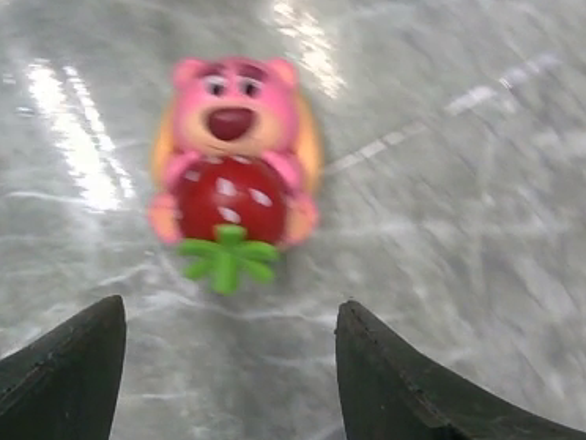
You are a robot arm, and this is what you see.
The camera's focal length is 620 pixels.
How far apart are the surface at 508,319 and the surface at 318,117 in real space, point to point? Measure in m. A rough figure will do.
~0.09m

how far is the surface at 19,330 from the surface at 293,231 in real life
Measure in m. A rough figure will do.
~0.11m

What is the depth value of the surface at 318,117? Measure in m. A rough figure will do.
~0.21m

